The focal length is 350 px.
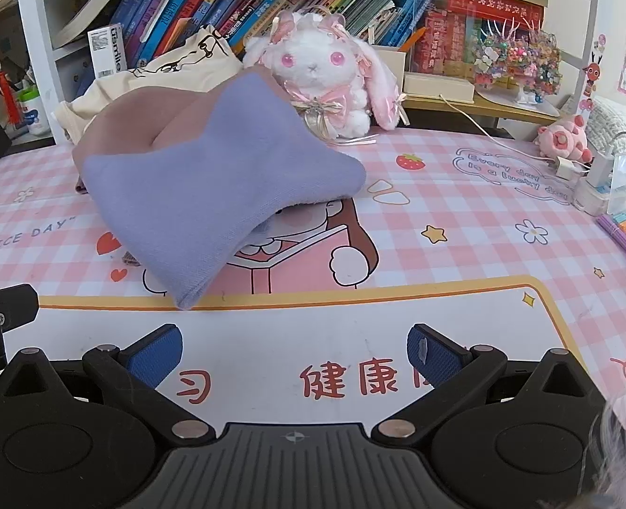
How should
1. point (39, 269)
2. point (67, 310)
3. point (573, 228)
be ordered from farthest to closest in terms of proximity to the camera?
point (573, 228)
point (39, 269)
point (67, 310)

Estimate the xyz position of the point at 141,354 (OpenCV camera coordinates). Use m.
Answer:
(-0.051, 0.031, 0.094)

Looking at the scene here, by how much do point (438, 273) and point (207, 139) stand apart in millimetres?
271

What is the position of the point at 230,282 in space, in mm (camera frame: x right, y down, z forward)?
(-67, 23, 281)

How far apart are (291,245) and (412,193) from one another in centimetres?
15.8

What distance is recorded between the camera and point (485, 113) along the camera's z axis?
508mm

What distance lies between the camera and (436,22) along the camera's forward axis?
453 mm

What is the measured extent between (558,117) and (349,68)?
0.44 metres

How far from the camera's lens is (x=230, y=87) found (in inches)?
14.24

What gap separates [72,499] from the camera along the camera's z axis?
33mm

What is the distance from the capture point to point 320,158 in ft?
1.10

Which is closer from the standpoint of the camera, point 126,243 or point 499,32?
point 126,243

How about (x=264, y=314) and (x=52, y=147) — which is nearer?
(x=264, y=314)

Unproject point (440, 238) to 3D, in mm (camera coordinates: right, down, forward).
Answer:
(123, -15, 324)

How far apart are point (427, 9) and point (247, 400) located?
1.922 ft

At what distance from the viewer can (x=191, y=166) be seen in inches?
12.47

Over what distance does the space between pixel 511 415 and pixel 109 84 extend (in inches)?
22.88

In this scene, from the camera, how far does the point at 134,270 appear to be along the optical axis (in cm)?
28.5

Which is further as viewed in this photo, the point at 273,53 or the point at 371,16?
the point at 371,16

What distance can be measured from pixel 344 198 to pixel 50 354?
0.32m

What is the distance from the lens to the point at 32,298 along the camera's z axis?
0.420 ft

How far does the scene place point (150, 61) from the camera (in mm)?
456

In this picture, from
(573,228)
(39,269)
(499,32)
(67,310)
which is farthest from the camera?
(499,32)
